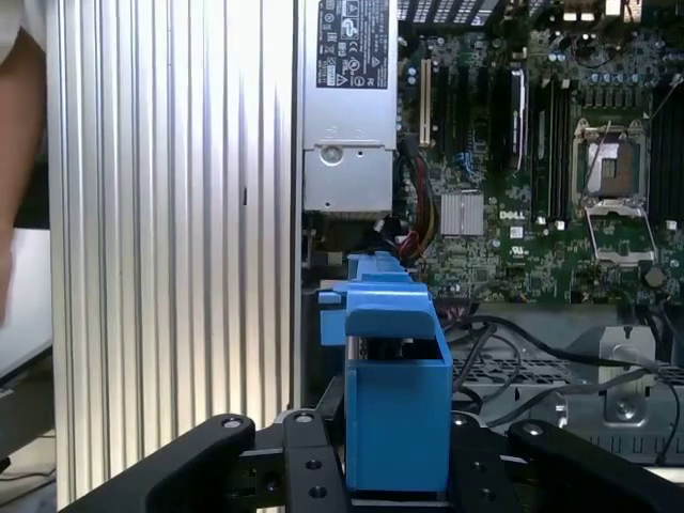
Where along the depth axis is the spot at pixel (654,482), counting from the camera? [centimetres] Round it. Leave out the unit. -> 9
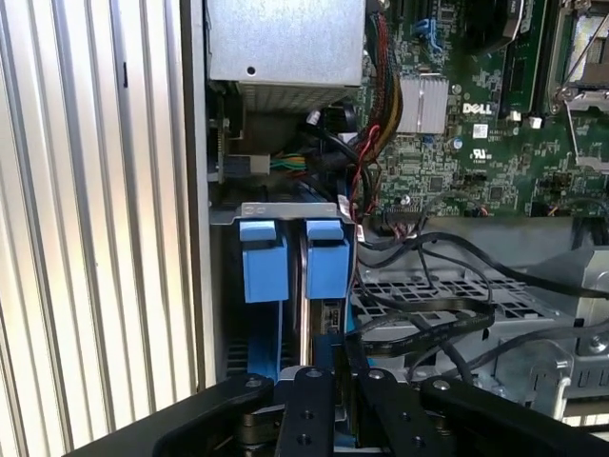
Where along the depth axis is the spot at pixel (129,387), counting from the camera? [centimetres] Round it. Leave out the unit. -> 34
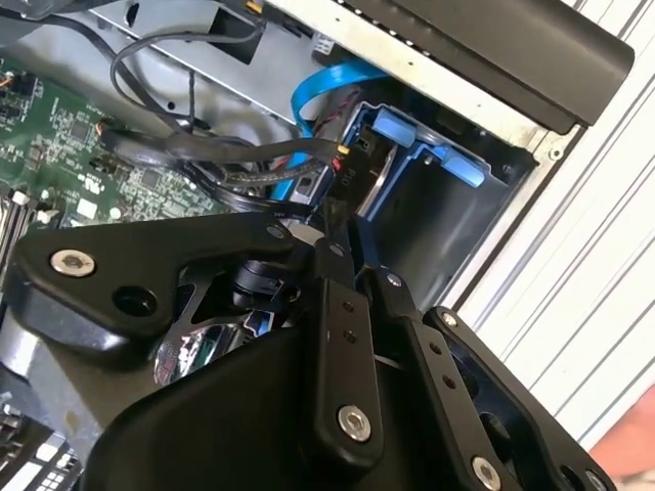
Where along the depth axis is the spot at pixel (49,128), counting from the camera? [centimetres] Round it. Leave out the unit. -> 30
